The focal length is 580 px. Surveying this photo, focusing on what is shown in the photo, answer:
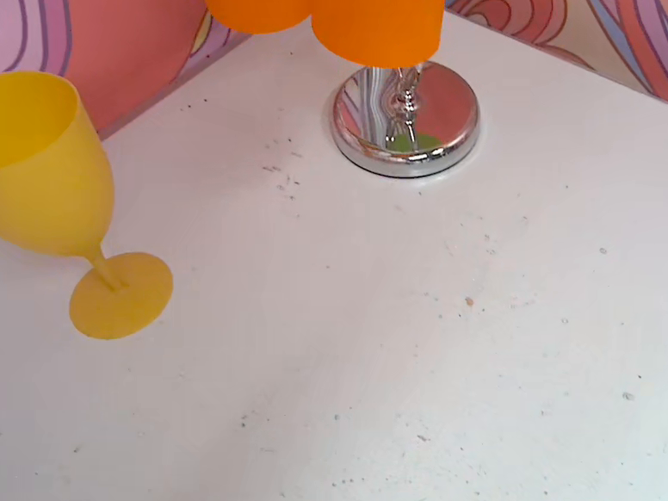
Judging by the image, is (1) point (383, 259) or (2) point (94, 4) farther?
(2) point (94, 4)

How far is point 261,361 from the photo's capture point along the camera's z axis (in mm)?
447

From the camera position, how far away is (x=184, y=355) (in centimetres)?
46.0

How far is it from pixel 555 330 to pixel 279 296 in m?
0.22

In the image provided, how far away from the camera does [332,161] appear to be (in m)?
0.56

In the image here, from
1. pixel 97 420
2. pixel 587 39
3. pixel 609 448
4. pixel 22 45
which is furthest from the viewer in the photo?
pixel 587 39

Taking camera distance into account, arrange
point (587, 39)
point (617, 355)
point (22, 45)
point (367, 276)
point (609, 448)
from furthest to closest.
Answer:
point (587, 39)
point (22, 45)
point (367, 276)
point (617, 355)
point (609, 448)

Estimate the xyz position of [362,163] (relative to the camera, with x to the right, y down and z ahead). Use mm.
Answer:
(33, -76, 545)

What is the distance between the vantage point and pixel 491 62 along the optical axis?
2.035ft

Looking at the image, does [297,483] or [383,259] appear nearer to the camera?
[297,483]

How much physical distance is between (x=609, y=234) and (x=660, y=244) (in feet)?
0.14

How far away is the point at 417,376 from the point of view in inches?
16.57

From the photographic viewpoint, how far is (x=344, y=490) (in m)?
0.38

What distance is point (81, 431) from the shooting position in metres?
0.44

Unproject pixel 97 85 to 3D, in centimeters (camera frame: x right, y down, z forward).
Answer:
(-22.1, -15.2, 63.3)

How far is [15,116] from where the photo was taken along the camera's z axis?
15.92 inches

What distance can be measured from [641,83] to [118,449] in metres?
0.63

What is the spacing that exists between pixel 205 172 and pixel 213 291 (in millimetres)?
128

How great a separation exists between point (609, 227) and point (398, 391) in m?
0.23

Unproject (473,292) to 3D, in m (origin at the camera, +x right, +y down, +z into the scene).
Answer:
(0.117, 0.032, 0.455)

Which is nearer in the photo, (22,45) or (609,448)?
(609,448)

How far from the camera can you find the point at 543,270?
0.46 metres

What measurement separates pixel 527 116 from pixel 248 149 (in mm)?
277
